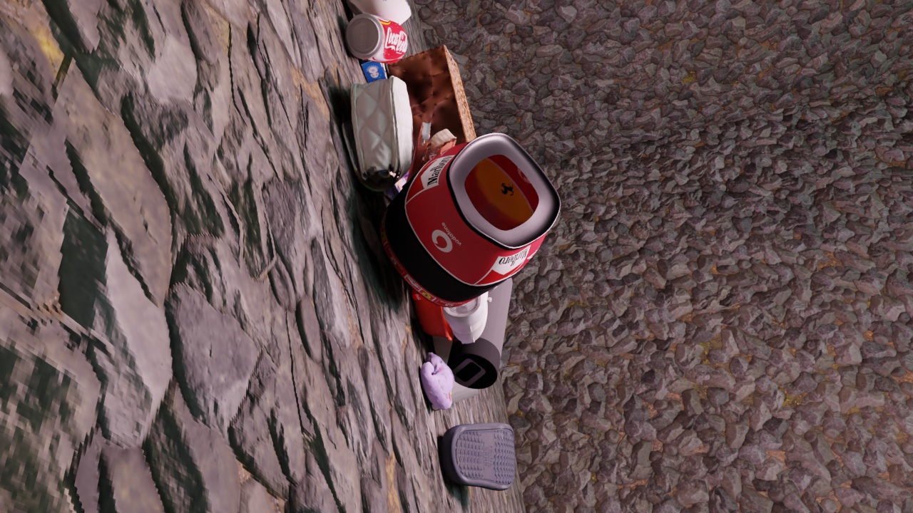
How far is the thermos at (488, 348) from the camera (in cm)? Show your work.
Edges: (500, 284), (484, 388)
Real span across the line of sight ≈ 18.2 cm
Span in pixels = √((500 − 484)² + (388 − 284)²) = 105 px
Focal length ≈ 650 px
Distance = focal length × real span ÷ span in pixels = 650 × 18.2 ÷ 105 = 112.7 cm
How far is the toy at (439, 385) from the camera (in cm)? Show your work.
Edges: (432, 352), (443, 409)
Real span across the line of sight ≈ 8.8 cm
Span in pixels = √((443 − 432)² + (409 − 352)²) = 58 px
Distance = focal length × real span ÷ span in pixels = 650 × 8.8 ÷ 58 = 98.6 cm
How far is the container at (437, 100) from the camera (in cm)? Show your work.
Edges: (416, 52), (459, 143)
Real span across the line of sight ≈ 17.1 cm
Span in pixels = √((459 − 416)² + (143 − 52)²) = 101 px
Distance = focal length × real span ÷ span in pixels = 650 × 17.1 ÷ 101 = 110.0 cm
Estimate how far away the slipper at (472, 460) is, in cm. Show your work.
Edges: (439, 455), (515, 455)
Real span across the line of sight ≈ 12.6 cm
Span in pixels = 515 − 439 = 76 px
Distance = focal length × real span ÷ span in pixels = 650 × 12.6 ÷ 76 = 107.8 cm
